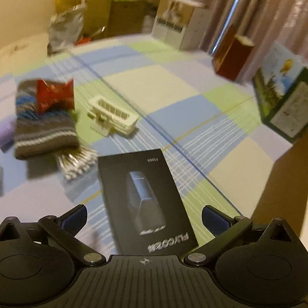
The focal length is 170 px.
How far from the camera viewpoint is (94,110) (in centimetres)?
25.2

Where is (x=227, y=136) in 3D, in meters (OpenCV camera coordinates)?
(0.141, -0.034, 0.323)

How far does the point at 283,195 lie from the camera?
188mm

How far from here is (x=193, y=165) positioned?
10.36 inches

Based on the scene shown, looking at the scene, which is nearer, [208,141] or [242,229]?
[242,229]

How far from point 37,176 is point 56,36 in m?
1.107

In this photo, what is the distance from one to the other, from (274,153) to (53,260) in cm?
43.3

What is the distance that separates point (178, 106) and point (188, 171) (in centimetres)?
14.3

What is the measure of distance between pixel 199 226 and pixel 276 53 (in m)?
0.541

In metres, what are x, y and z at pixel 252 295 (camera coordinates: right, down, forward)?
(0.030, 0.040, 0.033)

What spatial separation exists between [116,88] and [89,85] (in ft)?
0.180

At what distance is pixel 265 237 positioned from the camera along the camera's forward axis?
0.062m

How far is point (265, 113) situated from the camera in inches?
15.17

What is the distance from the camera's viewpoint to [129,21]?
101.7 centimetres

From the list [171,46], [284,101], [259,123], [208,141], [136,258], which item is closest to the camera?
[136,258]

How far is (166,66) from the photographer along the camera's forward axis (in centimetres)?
43.3

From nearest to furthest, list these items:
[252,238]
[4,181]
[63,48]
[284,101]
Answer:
[252,238] → [4,181] → [284,101] → [63,48]

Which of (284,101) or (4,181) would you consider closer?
(4,181)

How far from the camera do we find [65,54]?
0.378 metres

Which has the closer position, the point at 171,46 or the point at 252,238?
the point at 252,238

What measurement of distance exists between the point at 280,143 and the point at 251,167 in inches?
7.03

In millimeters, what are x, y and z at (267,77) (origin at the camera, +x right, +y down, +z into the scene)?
(344, -234, 421)

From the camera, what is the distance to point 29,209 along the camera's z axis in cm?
16.3
